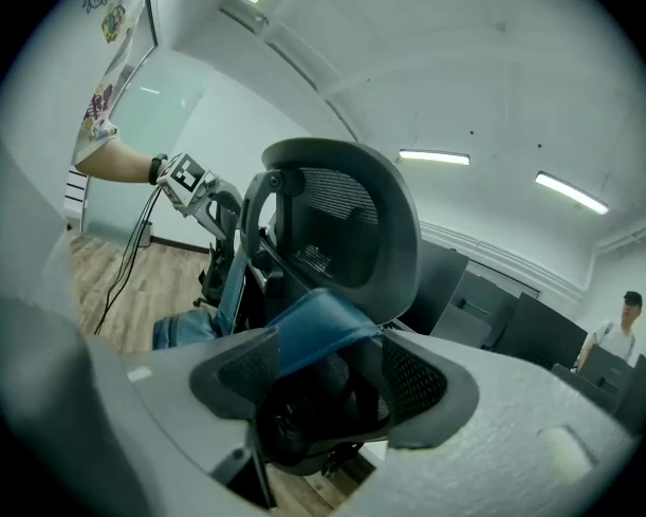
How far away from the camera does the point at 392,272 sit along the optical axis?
145mm

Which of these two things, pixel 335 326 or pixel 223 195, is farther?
pixel 223 195

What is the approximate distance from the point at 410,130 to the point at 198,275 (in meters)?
3.77

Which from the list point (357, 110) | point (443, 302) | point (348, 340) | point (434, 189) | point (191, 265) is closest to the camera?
point (348, 340)

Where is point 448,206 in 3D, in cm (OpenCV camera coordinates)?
(255.2, -104.6, 263.6)

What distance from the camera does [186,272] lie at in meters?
1.48

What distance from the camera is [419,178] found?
2.99 m

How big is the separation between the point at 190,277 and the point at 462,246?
4.14 metres

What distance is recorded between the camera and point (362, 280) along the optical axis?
0.17 m

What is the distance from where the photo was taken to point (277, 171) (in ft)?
0.55

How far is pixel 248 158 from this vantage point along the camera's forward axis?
6.323 feet

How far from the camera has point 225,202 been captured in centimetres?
34.1

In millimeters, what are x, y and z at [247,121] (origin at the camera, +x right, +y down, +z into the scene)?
(-1054, -1878, 1673)

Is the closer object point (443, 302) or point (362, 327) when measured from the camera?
point (362, 327)

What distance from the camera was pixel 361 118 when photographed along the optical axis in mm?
2391

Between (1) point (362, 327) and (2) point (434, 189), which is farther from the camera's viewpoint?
(2) point (434, 189)

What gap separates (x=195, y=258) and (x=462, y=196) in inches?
182.86

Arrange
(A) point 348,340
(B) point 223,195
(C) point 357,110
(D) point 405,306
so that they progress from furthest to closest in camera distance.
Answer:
(C) point 357,110, (B) point 223,195, (D) point 405,306, (A) point 348,340

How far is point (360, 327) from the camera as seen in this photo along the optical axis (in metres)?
0.12

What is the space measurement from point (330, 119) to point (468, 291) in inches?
131.21

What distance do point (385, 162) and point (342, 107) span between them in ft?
11.58

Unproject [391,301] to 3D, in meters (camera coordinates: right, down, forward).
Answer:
(0.067, 0.043, 0.146)

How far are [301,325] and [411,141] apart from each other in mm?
3448
